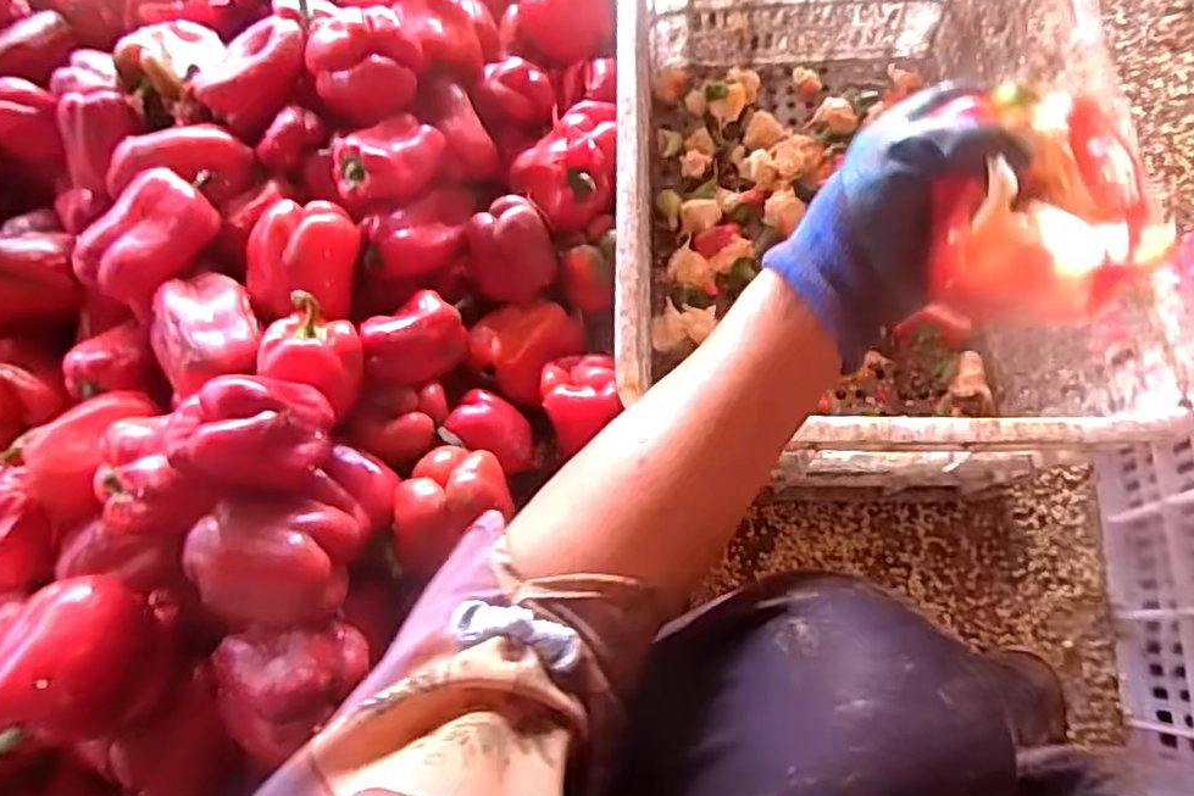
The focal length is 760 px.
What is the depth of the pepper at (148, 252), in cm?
66.1
